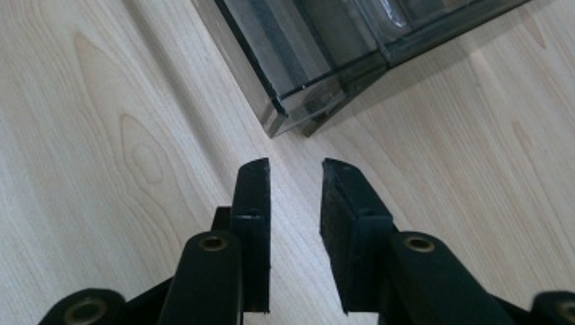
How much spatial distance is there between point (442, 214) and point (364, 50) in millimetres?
143

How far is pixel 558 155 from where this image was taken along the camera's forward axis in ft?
0.816

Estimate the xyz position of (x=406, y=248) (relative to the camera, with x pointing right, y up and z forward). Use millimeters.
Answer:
(23, -17, 69)

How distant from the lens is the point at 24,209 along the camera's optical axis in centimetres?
18.0

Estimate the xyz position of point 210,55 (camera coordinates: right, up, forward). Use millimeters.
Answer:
(-47, 65, 212)

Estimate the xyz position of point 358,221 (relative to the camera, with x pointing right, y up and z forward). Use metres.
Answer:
(0.015, -0.012, 0.074)

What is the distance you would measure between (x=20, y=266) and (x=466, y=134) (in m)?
0.277

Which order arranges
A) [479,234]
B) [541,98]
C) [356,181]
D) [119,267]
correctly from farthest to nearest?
[541,98] > [479,234] > [119,267] > [356,181]

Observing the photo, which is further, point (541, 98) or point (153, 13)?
point (541, 98)

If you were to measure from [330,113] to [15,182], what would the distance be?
0.173 metres

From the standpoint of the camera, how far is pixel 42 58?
0.633 feet

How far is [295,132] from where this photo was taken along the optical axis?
0.704ft

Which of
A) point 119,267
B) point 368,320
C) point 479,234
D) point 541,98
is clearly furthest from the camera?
point 541,98

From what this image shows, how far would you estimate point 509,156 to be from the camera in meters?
0.241

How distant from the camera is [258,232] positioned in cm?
7.5

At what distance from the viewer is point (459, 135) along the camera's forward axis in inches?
9.31

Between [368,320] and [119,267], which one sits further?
[368,320]

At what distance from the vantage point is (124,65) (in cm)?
20.1

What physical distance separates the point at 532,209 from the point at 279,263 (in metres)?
0.172

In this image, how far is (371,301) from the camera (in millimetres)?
79

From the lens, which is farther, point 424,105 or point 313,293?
point 424,105

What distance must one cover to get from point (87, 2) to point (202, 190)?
0.133 metres

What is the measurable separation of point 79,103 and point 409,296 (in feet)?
0.658
